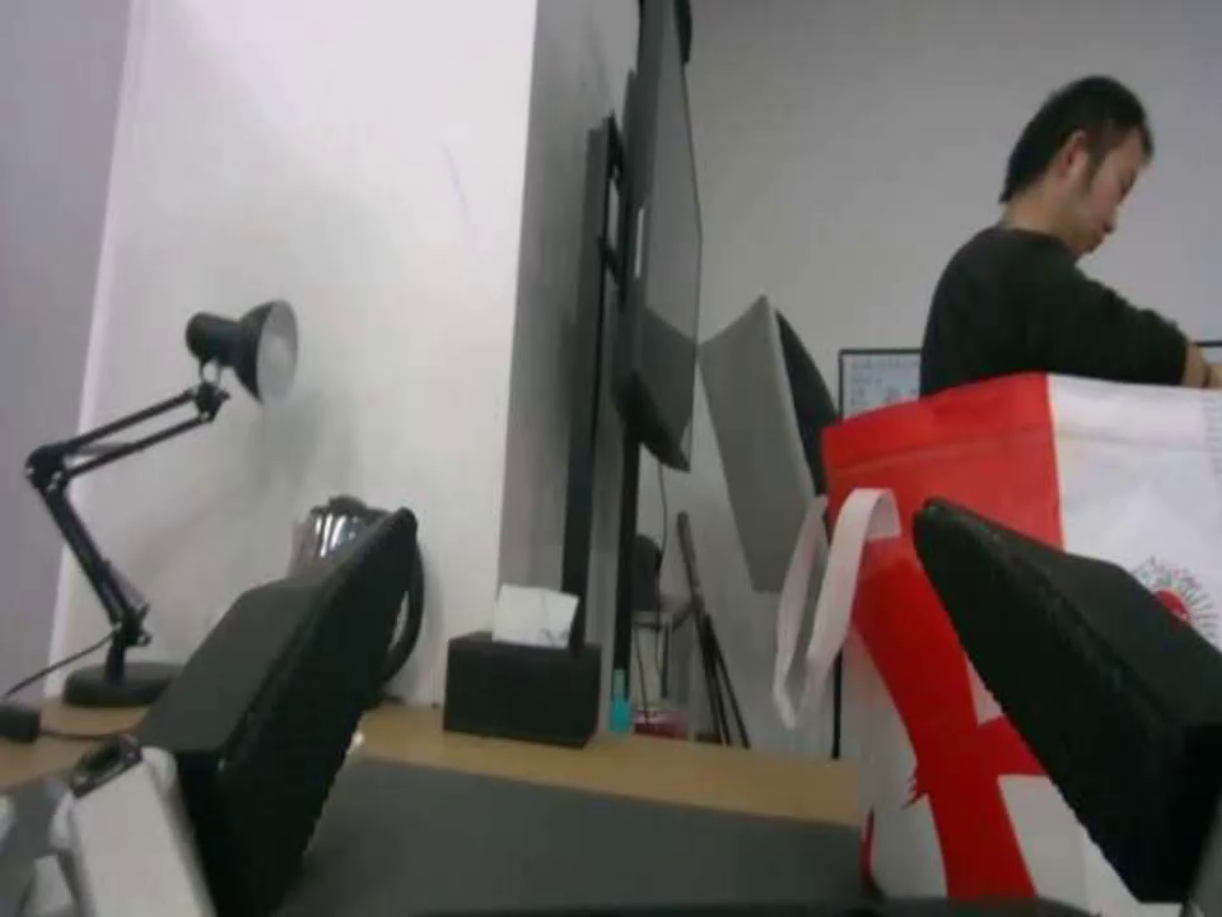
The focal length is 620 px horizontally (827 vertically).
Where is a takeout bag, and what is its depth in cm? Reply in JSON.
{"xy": [1101, 469], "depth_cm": 32.1}
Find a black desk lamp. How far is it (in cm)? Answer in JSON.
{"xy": [256, 345], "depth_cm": 84.4}
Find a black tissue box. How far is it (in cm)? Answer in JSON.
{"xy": [507, 689], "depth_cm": 84.5}
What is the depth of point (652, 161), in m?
0.933
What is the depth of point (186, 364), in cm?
112.8
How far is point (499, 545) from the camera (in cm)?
98.1
